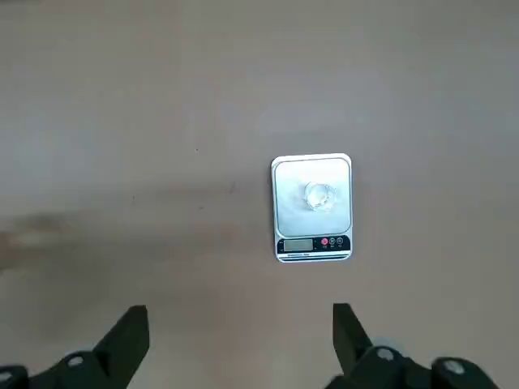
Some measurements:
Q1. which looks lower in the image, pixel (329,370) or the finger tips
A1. pixel (329,370)

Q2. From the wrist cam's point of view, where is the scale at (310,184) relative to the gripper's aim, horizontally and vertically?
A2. 10 centimetres right and 3 centimetres up

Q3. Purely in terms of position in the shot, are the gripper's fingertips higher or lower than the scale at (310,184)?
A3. lower

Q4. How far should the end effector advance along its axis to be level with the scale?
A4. 42 centimetres

